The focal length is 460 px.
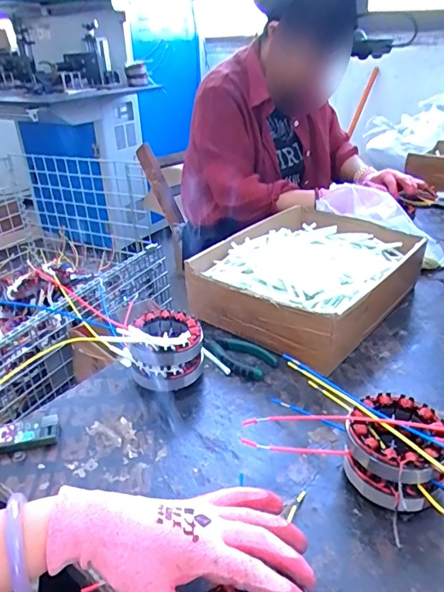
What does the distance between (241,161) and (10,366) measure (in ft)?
2.35

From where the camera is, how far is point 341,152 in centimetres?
119.3

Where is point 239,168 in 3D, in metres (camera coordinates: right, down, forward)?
(0.039, -0.283, 1.020)

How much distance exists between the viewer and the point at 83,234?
164.3 cm

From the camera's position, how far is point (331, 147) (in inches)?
46.15

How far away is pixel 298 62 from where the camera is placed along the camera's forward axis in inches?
39.99

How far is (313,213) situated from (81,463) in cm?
55.7

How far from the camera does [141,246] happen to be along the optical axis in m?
1.54

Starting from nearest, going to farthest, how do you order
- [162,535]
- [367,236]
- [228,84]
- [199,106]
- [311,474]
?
[162,535], [311,474], [367,236], [228,84], [199,106]

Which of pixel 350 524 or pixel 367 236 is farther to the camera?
pixel 367 236

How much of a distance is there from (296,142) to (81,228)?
86.1cm

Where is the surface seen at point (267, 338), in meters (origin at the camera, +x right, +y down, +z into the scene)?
(0.059, 0.056, 0.599)

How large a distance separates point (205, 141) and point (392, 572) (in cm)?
84.8

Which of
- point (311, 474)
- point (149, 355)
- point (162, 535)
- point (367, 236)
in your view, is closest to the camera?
point (162, 535)

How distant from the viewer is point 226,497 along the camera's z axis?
361 millimetres

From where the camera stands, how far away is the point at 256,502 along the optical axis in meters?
0.36

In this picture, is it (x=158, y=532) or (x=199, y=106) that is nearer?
(x=158, y=532)

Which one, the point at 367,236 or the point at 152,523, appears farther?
the point at 367,236

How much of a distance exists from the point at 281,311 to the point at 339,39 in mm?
729

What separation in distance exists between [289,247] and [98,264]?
105.9 centimetres

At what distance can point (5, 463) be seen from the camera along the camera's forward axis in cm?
46.2

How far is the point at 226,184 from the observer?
1.02 meters

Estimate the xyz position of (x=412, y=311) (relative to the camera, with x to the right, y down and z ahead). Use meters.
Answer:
(0.292, 0.023, 0.699)
